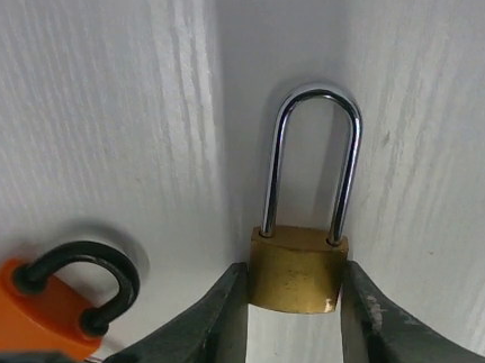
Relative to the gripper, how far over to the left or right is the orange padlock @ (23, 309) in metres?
Left by 0.085 metres.

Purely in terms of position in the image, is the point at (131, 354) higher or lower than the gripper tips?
Lower.

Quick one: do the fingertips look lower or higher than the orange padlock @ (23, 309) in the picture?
Higher.

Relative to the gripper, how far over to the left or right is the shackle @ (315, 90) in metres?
Right by 0.006 metres.

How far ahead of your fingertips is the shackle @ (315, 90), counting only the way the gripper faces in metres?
0.015 metres.

